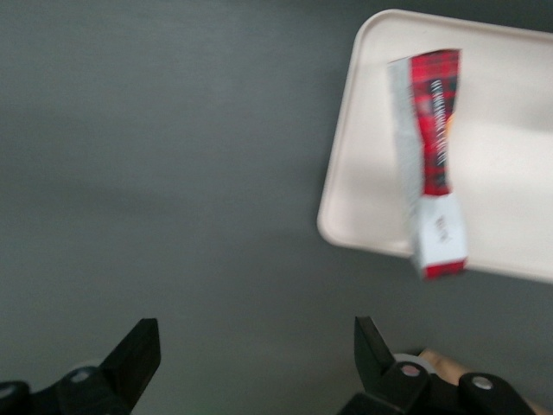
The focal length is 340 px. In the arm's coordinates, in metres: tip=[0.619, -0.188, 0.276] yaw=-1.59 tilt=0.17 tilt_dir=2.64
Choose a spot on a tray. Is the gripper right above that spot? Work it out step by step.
Tray: pixel (502, 131)
Going straight down, the gripper lands at: (283, 188)
Error right in the picture ≈ 0.245 m
Error up in the picture ≈ 0.069 m
Picture right, in the arm's axes = (cos(yaw), sin(yaw)) = (cos(-1.59), sin(-1.59)) = (-0.019, -1.000)
Picture up, in the arm's axes = (-sin(yaw), cos(yaw)) = (1.000, -0.019)
Move = error right * picture right + error up * picture up = 0.245 * (-0.019, -1.000) + 0.069 * (1.000, -0.019) = (0.064, -0.246) m
Goal = tip + move = (0.619, -0.188) + (0.064, -0.246) = (0.683, -0.434) m
Distance to move = sqrt(0.064^2 + (-0.246)^2) = 0.254 m
Lined up (within 0.02 m)? 0.254 >= 0.02, so no
